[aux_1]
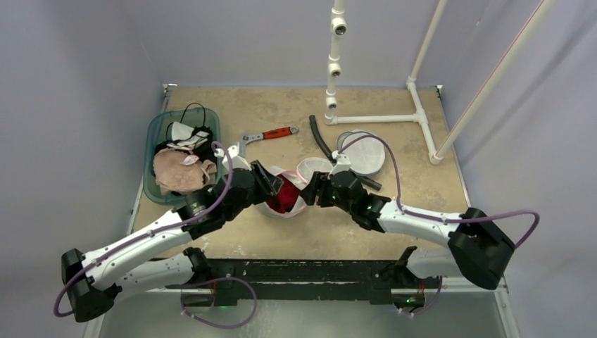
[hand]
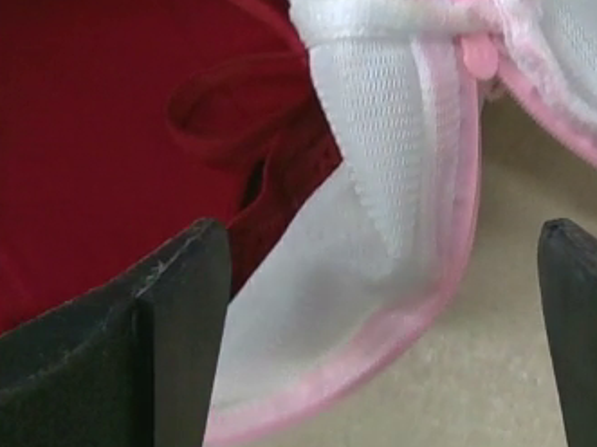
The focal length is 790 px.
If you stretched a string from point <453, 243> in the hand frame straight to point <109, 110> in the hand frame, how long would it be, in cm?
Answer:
9.4 cm
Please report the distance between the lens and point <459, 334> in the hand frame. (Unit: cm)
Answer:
23.6 cm
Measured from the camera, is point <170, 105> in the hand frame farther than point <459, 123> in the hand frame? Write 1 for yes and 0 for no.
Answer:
1
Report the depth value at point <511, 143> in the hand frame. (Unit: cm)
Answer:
22.1 cm
